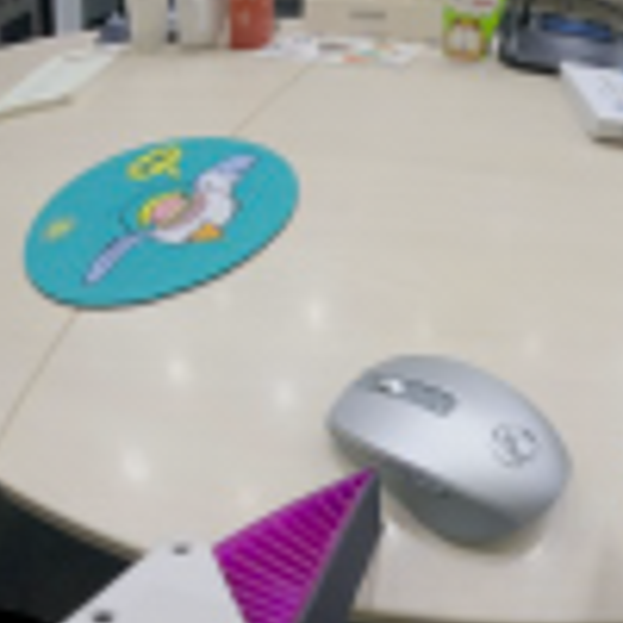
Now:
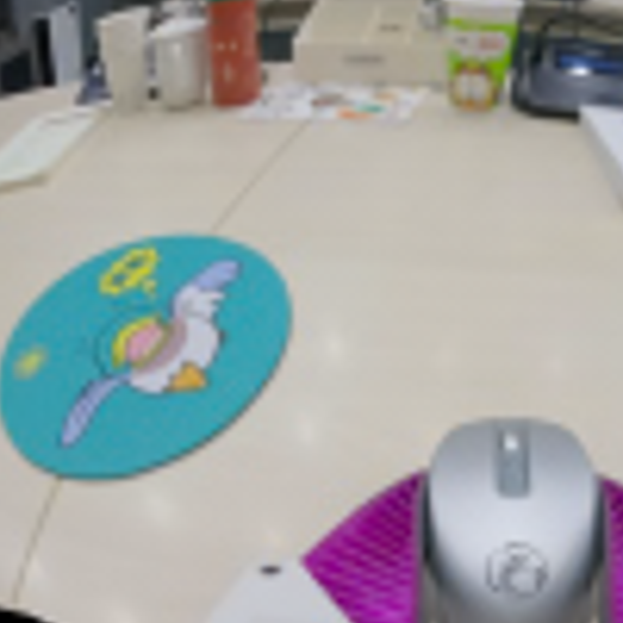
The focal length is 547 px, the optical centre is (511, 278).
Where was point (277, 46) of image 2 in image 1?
[284, 6]
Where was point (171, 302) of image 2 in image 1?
[194, 181]
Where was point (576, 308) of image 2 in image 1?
[540, 203]
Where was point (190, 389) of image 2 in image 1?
[207, 239]
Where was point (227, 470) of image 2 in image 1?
[236, 295]
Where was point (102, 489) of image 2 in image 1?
[120, 313]
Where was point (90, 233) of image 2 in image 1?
[116, 138]
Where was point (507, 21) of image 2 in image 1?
out of view
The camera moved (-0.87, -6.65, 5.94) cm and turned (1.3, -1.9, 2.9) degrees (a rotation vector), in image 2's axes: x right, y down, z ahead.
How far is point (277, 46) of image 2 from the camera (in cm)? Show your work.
Same point in image 1: (284, 6)
Lens distortion: too large to triangulate
Depth ~ 190.7 cm
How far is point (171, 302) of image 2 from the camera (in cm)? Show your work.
Same point in image 1: (194, 181)
Lens distortion: too large to triangulate
Depth ~ 30.3 cm
